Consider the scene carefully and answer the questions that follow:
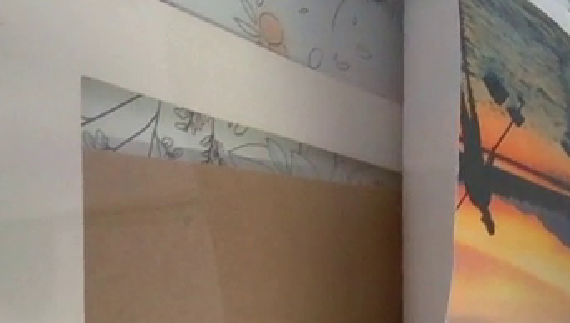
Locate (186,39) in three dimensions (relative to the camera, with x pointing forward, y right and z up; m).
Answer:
(0.180, -0.025, 0.030)

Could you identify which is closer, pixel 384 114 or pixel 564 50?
pixel 384 114

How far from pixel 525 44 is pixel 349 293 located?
0.209 metres

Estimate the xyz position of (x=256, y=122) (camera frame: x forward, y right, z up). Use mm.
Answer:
(195, -8, 10)

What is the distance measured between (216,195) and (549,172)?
0.218 meters

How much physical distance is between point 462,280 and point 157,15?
147 millimetres

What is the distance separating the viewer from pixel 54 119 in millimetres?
140

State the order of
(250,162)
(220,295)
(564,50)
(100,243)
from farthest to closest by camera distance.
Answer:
(564,50), (250,162), (220,295), (100,243)

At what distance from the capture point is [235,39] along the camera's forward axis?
7.72 inches

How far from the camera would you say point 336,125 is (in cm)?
22.7

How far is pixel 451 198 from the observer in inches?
8.32

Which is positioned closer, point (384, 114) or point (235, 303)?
point (235, 303)

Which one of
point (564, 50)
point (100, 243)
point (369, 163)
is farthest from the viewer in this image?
point (564, 50)

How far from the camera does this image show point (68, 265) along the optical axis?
0.135m

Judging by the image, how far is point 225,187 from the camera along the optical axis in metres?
0.178

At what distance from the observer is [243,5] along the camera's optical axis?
0.206 meters

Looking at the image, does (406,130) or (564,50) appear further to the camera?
(564,50)

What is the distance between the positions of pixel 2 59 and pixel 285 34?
103 mm

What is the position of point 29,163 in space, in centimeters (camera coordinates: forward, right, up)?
(13.3, -4.9, 0.0)

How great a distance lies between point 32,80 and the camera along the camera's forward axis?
13.7 cm

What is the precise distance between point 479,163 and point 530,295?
5.5 centimetres

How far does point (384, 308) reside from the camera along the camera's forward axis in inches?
8.83
